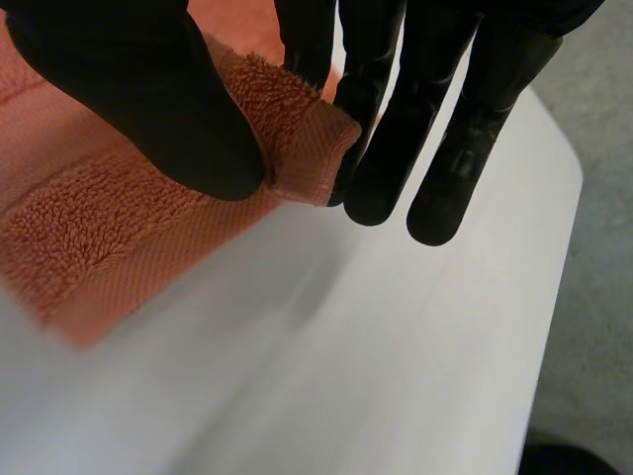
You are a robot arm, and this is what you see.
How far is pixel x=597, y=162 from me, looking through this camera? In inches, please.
22.2 in
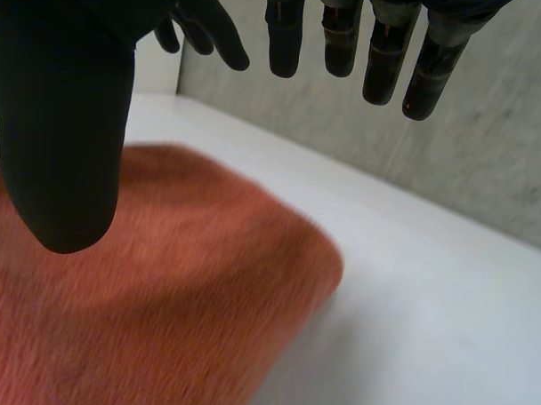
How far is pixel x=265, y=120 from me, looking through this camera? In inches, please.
30.0 in
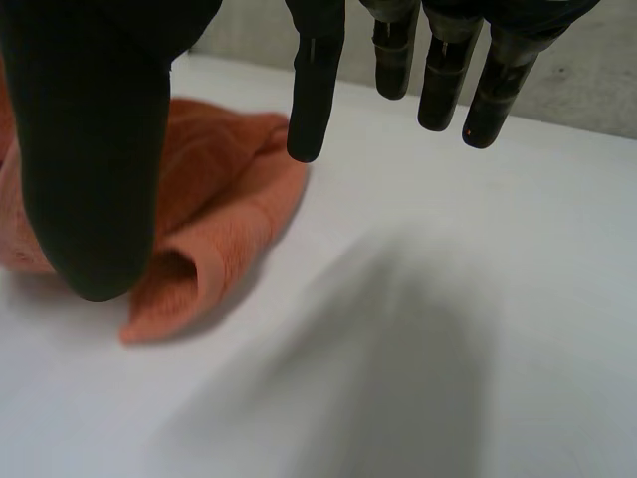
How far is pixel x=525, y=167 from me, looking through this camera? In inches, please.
17.0 in
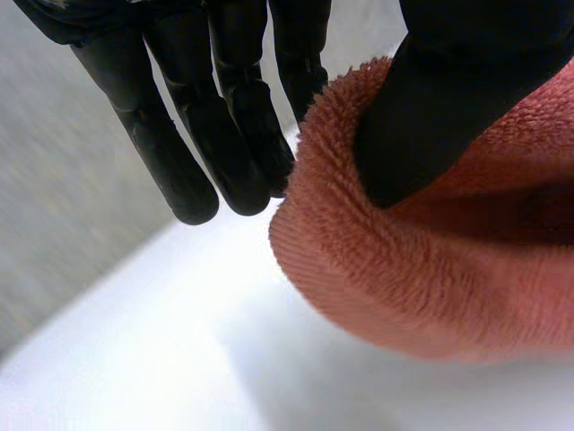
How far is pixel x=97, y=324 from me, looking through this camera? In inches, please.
20.1 in
